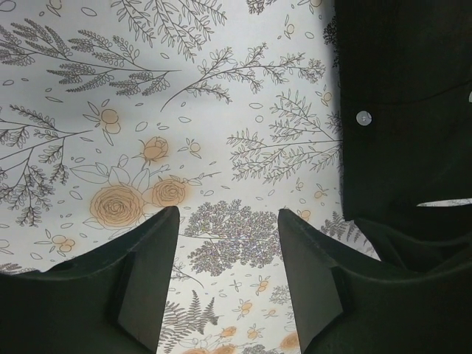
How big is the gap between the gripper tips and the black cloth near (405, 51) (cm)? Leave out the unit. 17
